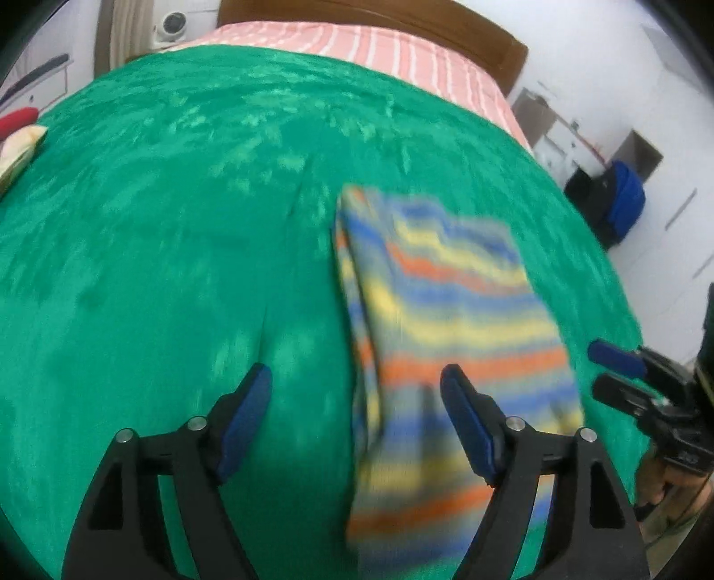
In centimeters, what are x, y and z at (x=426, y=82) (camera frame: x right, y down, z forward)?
(30.6, -89.2, 87.0)

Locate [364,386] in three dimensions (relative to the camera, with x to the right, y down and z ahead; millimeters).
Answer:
(6, 44, 129)

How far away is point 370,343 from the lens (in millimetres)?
139

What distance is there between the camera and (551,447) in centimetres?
5.7

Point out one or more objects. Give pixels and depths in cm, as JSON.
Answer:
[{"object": "green bedspread", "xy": [179, 223], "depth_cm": 15.9}, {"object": "striped knit garment", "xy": [451, 330], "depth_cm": 15.6}]

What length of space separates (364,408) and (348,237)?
10.3cm

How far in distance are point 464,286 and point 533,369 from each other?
79 millimetres

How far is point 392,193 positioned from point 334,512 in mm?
257

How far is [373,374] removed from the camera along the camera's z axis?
0.131 m

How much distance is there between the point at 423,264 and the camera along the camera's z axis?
180 mm

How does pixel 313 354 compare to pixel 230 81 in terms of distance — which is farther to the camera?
pixel 230 81

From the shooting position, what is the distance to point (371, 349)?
0.137 meters

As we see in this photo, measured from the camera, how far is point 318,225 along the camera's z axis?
7.77 inches

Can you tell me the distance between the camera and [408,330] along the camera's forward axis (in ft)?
0.474

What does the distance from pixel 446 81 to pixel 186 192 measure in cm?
129.2

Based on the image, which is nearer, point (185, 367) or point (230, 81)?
point (185, 367)

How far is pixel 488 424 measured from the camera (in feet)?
0.234

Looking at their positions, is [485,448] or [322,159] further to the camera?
[322,159]
